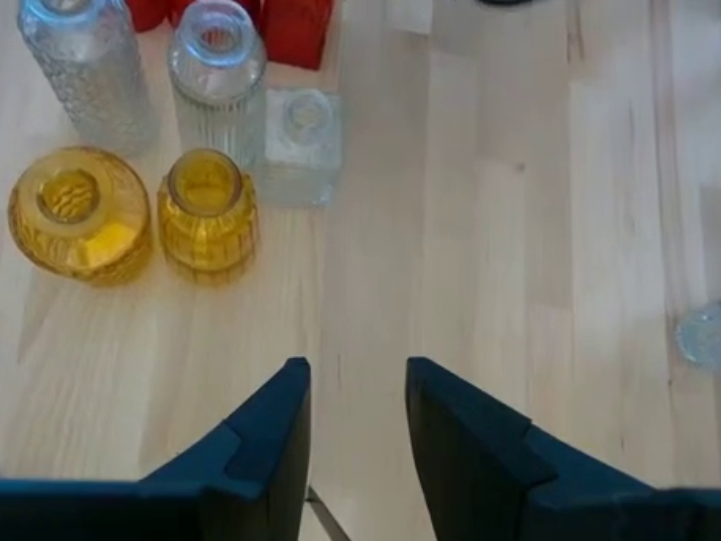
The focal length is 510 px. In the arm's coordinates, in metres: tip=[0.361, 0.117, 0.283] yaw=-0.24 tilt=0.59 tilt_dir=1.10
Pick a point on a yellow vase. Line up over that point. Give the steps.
Yellow vase: at (78, 212)
Where the gripper would land: (267, 396)
Gap right in the image ≈ -0.104 m
Gap up in the image ≈ 0.087 m
Image right, in the arm's axes = (cos(yaw), sin(yaw)) = (cos(-0.24), sin(-0.24)) = (0.971, -0.238)
Image up, in the arm's axes = (-sin(yaw), cos(yaw)) = (0.238, 0.971)
Move = gap right × image right + gap up × image up = -0.104 × (0.971, -0.238) + 0.087 × (0.238, 0.971) = (-0.080, 0.109) m
Target = tip + move = (0.361, 0.117) + (-0.080, 0.109) = (0.281, 0.226) m
Length of the move = √((-0.080)² + 0.109²) = 0.135 m
Lined up before the move (within 0.02 m)? 0.135 ≥ 0.02, so no
